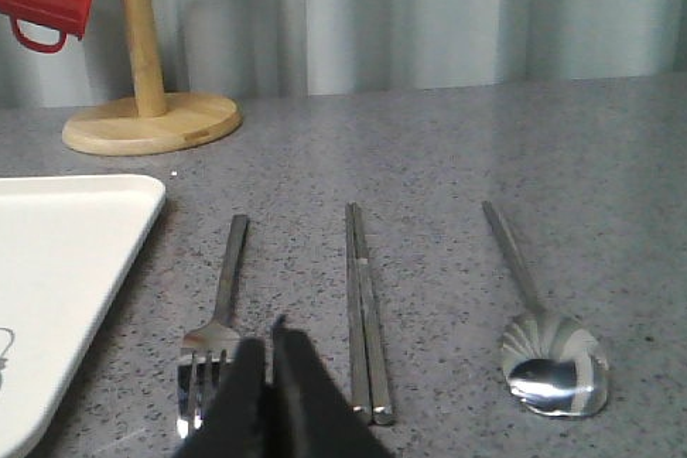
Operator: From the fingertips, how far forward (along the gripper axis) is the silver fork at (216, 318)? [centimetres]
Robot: Around 17.2 centimetres to go.
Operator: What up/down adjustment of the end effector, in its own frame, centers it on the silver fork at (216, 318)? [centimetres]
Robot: Move the gripper 8.8 centimetres down.
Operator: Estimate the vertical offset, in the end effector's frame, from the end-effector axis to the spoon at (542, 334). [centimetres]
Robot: The gripper should go 7.5 centimetres down.
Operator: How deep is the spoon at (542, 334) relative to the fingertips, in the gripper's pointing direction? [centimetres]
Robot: About 13.9 centimetres, forward only.
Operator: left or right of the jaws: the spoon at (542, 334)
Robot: Right!
